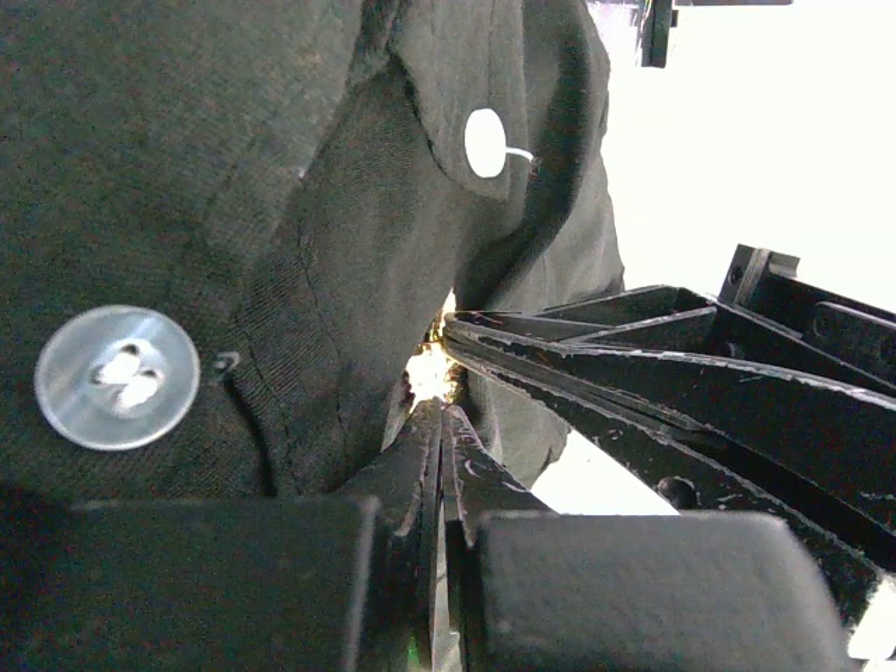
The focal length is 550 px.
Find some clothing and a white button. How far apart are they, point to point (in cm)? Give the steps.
Clothing: pixel (238, 168), depth ~ 4.7 cm
White button: pixel (116, 377), depth ~ 4.4 cm
Offset across the image ~ 2.0 cm
Depth offset = 4.7 - 4.4 = 0.3 cm
Straight-line distance = sqrt(offset across the image**2 + depth offset**2) = sqrt(2.0**2 + 0.3**2) = 2.0 cm
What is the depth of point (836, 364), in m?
0.125
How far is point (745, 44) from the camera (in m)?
0.465
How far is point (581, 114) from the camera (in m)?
0.168
